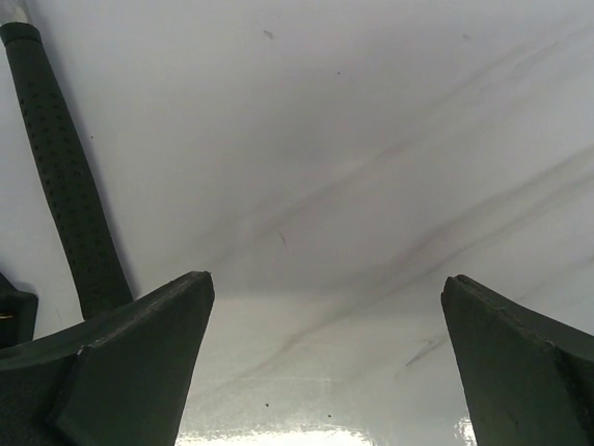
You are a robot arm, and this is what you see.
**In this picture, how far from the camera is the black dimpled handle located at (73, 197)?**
6.9 in.

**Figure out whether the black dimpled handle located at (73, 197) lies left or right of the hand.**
Left.

